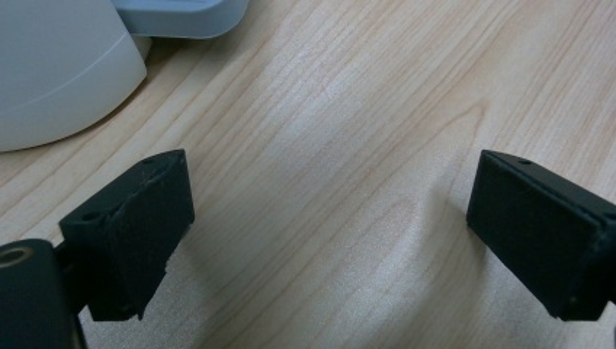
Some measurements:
the surface at column 573, row 258 compared to the surface at column 254, row 189, nearer: the surface at column 573, row 258
the surface at column 497, row 253 distance from lens: 8.1 cm
camera-to-surface at column 488, row 297 distance: 9.2 cm
foreground pick, the surface at column 385, row 330 vs the surface at column 89, row 135: the surface at column 385, row 330
